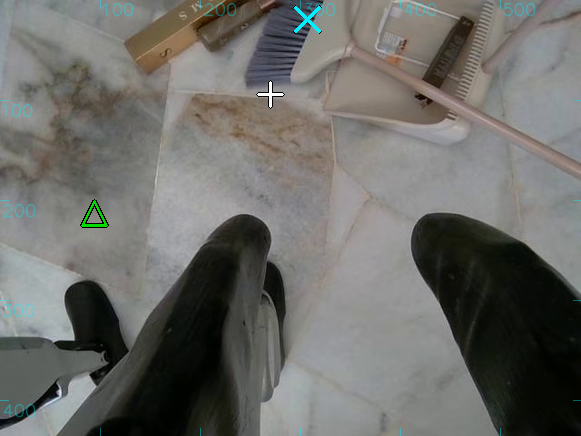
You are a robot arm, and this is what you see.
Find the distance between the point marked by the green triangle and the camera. approx. 0.674 m
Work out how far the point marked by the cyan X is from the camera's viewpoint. approx. 0.665 m
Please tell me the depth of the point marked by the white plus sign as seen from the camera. approx. 0.680 m
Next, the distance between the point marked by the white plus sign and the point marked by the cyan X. approx. 0.148 m
